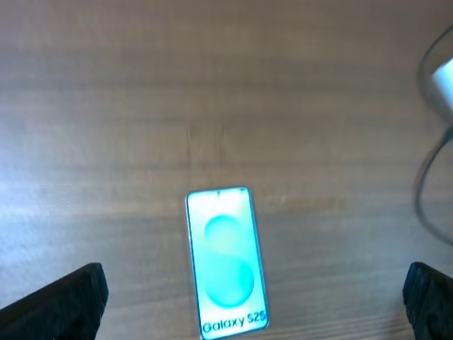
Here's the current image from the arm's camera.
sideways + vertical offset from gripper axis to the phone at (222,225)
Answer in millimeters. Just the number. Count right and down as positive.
(-37, 124)
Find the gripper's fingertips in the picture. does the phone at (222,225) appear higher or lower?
higher
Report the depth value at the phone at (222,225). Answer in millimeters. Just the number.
327
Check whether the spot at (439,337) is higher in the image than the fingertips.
no
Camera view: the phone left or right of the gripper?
left
